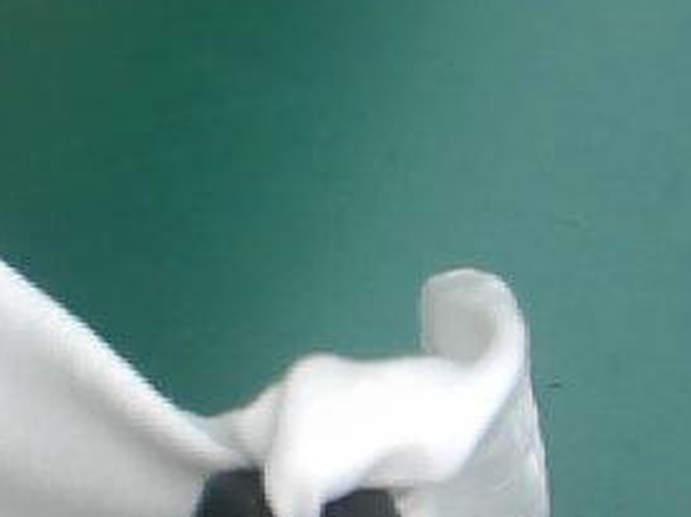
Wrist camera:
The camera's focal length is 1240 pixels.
Q1. Range to the spot at (172, 109)?
(A) 18 inches
(B) 47 inches
(C) 77 inches
(D) 29 inches
A1. (A)

Q2. So is the spot at (187, 258) further from the camera than 30 inches, would you say?
(A) No
(B) Yes
A2. (A)

Q3. does the camera sit more than 10 inches from the spot at (518, 250)
(A) No
(B) Yes
A3. (B)

Q4. I want to know how far the spot at (614, 361) is from the camera.
(A) 51 inches
(B) 90 inches
(C) 16 inches
(D) 29 inches
A4. (C)

Q5. Tell me how far into the scene the spot at (175, 41) sits, measured from the camera.
(A) 48 inches
(B) 30 inches
(C) 11 inches
(D) 18 inches
A5. (D)

Q6. Can you tell how far the spot at (551, 76) is from the camera?
(A) 11 inches
(B) 18 inches
A6. (B)

Q7. Measure how far the spot at (614, 361) and the spot at (551, 76) are from each other. Answer in inches. No need to be exact.
A7. 4 inches

Q8. how far is it the spot at (175, 41) to the spot at (172, 109)
(A) 2 inches
(B) 3 inches
(C) 4 inches
(D) 1 inch
A8. (D)

